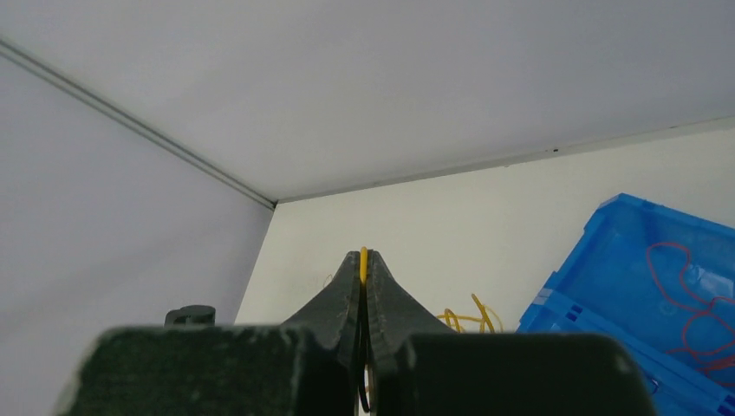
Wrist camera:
Pixel 712,281 and pixel 355,104 differ in depth, and the closer of them is pixel 712,281.
In the real scene, pixel 355,104 and pixel 297,22 are separated by 17.6 centimetres, point to point.
In camera coordinates, pixel 440,316 has a depth of 63.4 centimetres.
Pixel 668,329 sits 43.9 centimetres from the camera.
The distance between the lens and pixel 297,22 is 53.2 centimetres.
The z-distance from the camera to pixel 667,94 is 49.9 centimetres.
